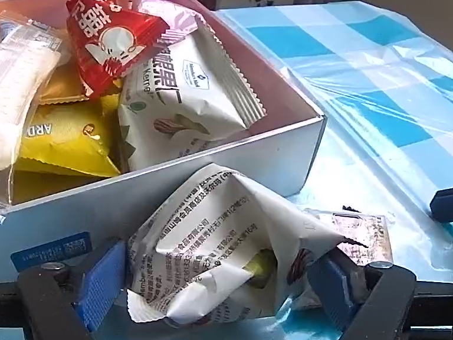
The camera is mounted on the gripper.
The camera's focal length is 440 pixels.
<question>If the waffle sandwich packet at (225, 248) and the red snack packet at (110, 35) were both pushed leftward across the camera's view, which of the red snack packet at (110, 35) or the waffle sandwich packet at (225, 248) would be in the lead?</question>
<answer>the red snack packet</answer>
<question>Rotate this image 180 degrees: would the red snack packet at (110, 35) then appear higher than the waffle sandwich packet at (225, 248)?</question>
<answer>no</answer>
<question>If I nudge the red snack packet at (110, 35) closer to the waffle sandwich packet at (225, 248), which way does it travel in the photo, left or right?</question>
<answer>right</answer>
